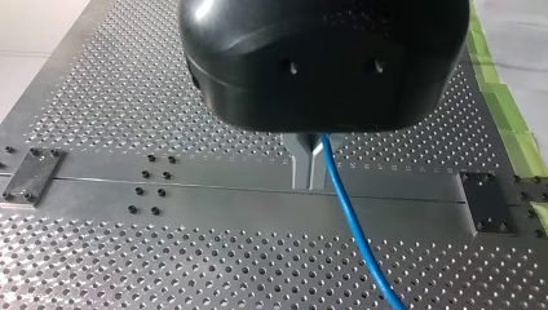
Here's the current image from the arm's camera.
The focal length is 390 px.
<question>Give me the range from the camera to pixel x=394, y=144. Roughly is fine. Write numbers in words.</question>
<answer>Sixty-one centimetres.</answer>
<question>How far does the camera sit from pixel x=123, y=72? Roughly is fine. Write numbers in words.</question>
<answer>Seventy-one centimetres.</answer>
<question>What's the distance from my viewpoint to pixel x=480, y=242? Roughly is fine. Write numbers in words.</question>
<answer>Fifty centimetres.</answer>
